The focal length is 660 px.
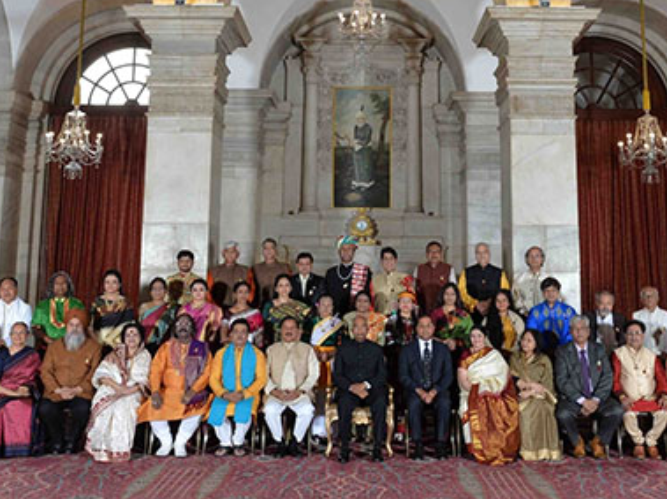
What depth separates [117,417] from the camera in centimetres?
514

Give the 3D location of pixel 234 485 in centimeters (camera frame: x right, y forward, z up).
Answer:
(-62, 422, -151)

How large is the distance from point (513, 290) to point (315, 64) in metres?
6.32

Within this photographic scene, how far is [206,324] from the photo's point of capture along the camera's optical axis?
19.0ft

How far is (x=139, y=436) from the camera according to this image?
221 inches

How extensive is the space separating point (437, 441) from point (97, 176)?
737 centimetres

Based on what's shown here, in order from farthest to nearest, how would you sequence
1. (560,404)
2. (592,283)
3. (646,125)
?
(592,283) > (646,125) > (560,404)

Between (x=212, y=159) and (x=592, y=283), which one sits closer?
(x=212, y=159)

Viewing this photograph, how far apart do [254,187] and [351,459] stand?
6.22 meters

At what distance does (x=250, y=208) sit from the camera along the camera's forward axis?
10.4m

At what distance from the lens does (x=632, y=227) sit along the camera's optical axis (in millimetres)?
9853

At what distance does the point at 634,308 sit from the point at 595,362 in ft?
17.0

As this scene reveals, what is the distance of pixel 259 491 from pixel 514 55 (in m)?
4.63

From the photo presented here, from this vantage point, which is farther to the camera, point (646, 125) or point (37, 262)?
point (37, 262)

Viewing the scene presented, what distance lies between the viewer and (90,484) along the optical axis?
4.30m

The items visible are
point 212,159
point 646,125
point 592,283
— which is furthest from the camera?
point 592,283

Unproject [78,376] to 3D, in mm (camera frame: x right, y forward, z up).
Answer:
(-2086, 5534, -1049)

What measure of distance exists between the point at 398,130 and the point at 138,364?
6671 mm

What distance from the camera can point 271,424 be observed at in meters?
5.26

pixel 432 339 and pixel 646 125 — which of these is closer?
pixel 432 339

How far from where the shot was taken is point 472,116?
10088 mm

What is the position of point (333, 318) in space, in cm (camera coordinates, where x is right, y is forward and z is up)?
(1, 595, -63)

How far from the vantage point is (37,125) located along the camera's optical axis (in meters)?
10.4
